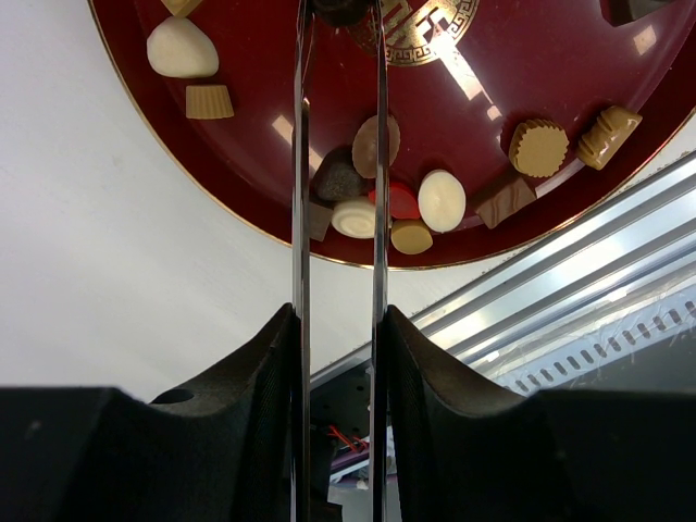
Input: For a grab at the centre of this view, which way would the grab be too far relative to the dark chocolate at (x=508, y=195), left or right? Return JSON.
Output: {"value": "left"}
Input: Is a rightward sweep from the image centre the one that risks meeting the dark chocolate at (x=508, y=195)? Return JSON.
Output: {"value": "yes"}
Input: Splitting the image down the middle and listing items per half, on which half's list, left or right, does the red plate at (x=551, y=60) not appear? Return JSON.
Output: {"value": "left"}
